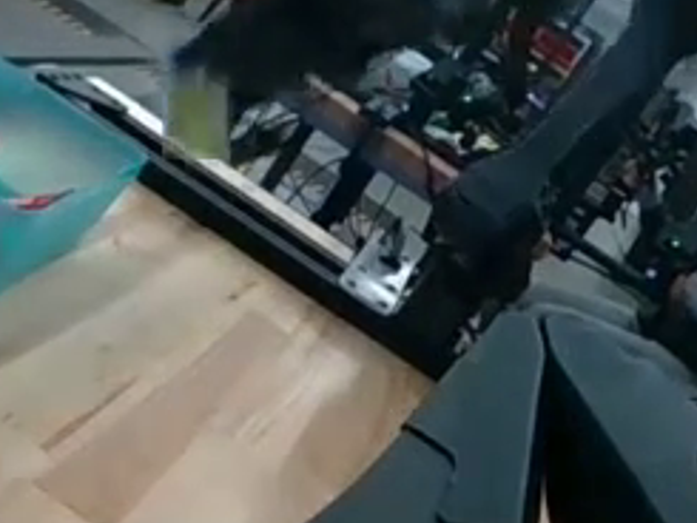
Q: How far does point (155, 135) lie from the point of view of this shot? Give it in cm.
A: 82.4 centimeters
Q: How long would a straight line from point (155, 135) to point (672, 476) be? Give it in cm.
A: 79.3 centimeters
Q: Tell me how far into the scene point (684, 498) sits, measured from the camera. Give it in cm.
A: 6.2 centimeters
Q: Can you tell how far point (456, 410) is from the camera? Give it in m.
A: 0.078 meters
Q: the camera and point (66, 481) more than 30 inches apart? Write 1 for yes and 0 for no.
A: 0
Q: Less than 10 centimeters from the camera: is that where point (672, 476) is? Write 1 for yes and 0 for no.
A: 1
